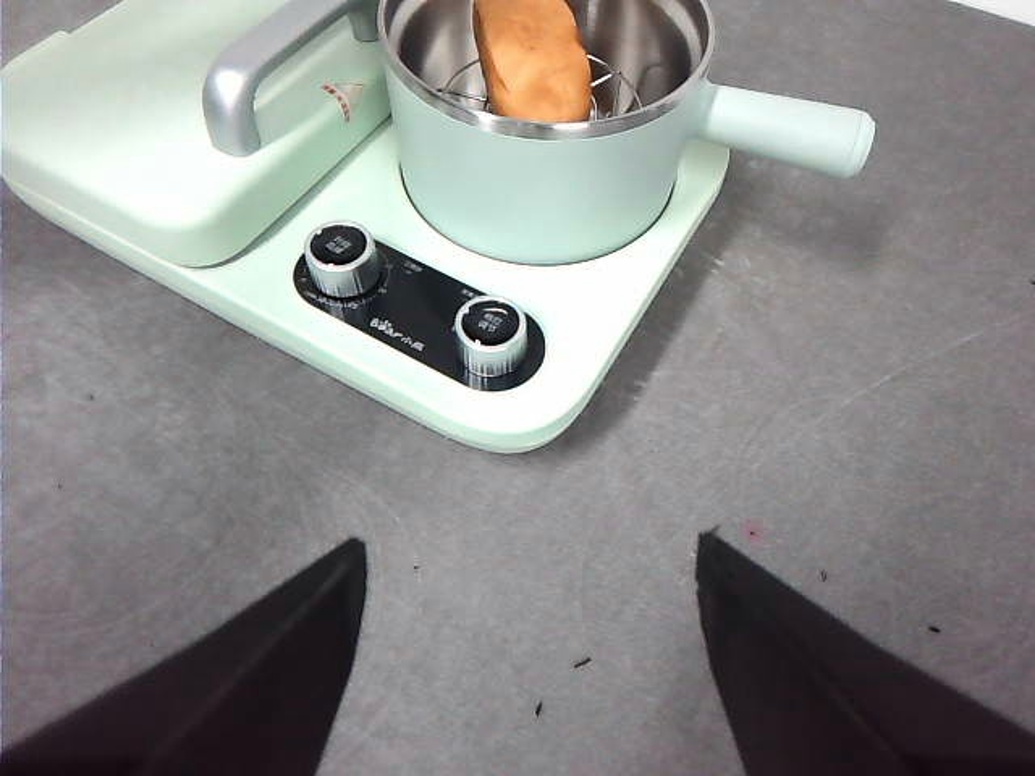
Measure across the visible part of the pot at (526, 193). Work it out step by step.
Real size ≈ 22.4 cm
Opposite edges: (397, 132), (874, 132)
Size in pixels = 874 - 397 = 477 px
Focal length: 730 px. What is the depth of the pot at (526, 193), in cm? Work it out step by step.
Distance from the camera = focal length × real size / size in pixels = 730 × 22.4 / 477 = 34.3 cm
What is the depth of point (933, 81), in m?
0.554
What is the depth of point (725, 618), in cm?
10.6
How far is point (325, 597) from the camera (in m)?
0.101
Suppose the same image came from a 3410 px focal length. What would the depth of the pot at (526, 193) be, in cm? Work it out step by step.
Distance from the camera = focal length × real size / size in pixels = 3410 × 22.4 / 477 = 160.1 cm
